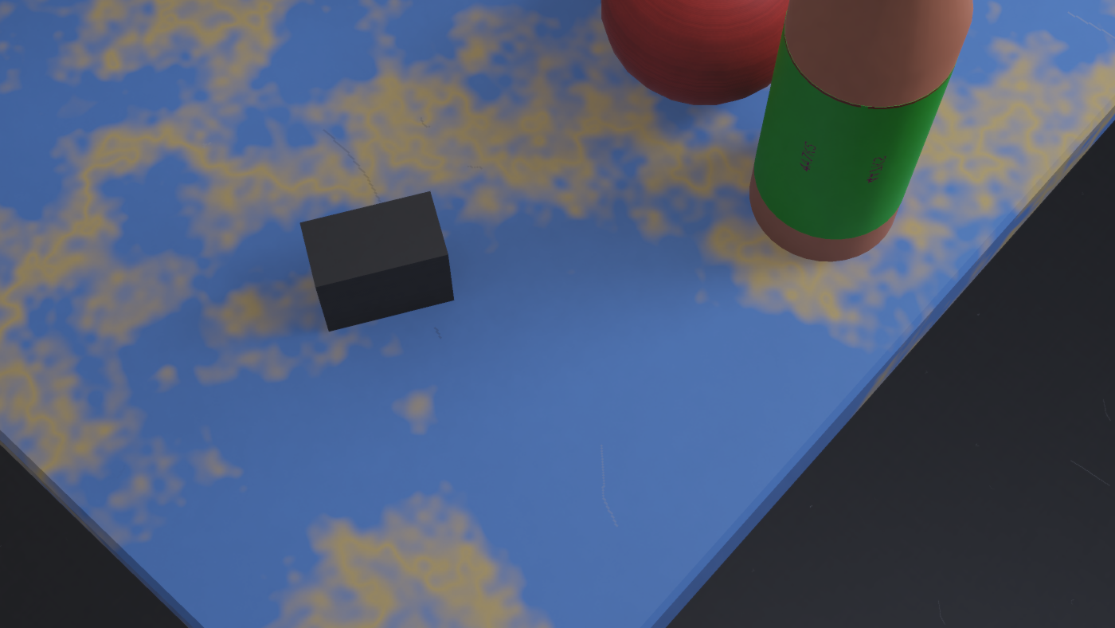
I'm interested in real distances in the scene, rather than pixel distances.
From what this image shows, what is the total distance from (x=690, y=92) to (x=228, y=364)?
0.537 ft

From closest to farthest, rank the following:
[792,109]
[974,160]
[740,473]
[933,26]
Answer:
1. [933,26]
2. [792,109]
3. [740,473]
4. [974,160]

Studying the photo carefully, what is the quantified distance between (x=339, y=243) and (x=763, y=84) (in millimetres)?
141

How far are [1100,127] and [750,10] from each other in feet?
0.457

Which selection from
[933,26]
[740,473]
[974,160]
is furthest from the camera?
[974,160]

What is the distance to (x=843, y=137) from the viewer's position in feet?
1.463

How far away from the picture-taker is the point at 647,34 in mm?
494

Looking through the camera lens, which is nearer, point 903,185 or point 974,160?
point 903,185

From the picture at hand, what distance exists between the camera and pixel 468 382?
19.46 inches

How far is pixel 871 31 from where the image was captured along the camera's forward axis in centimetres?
40.9

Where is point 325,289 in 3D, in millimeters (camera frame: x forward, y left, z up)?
(476, 67, 7)

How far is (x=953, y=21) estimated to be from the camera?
41.3cm

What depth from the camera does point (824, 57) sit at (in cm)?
42.1

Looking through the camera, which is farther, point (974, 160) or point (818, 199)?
point (974, 160)

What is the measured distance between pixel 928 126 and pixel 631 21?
97 millimetres

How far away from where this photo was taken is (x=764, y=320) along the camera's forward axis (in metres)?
0.503

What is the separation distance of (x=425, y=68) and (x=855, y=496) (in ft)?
3.281

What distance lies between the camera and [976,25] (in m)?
0.549

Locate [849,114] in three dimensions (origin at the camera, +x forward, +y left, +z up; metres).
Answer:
(0.436, -0.077, 0.053)

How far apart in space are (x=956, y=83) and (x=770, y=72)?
0.075m

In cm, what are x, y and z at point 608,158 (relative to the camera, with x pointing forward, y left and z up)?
(52.7, -1.6, 5.0)

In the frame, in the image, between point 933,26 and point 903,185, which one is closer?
point 933,26

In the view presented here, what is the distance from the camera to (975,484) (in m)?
1.466
